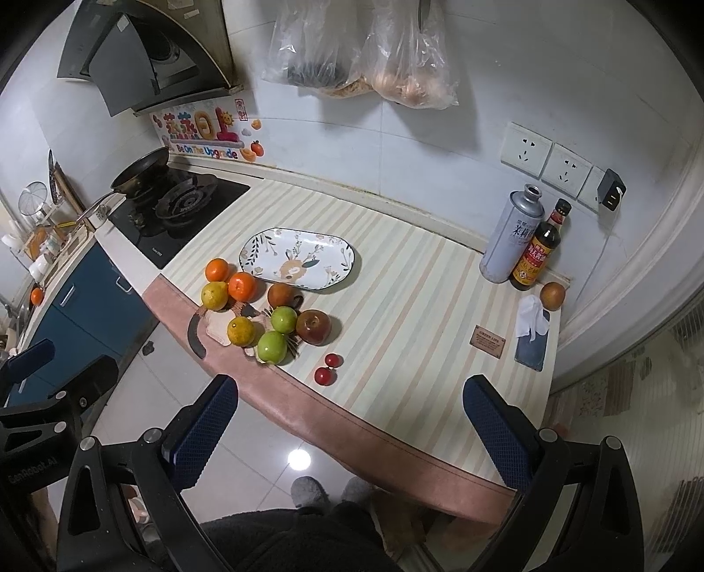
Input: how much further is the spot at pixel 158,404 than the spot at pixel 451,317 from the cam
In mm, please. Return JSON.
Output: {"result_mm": 632}
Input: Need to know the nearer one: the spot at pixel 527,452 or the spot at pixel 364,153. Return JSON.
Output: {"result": "spot at pixel 527,452"}
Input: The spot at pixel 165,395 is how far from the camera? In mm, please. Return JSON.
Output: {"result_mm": 1203}
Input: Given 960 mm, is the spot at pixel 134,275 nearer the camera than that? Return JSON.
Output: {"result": true}
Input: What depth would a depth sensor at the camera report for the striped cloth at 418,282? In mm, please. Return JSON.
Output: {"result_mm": 591}
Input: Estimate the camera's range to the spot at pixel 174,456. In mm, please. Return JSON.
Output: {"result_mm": 62}
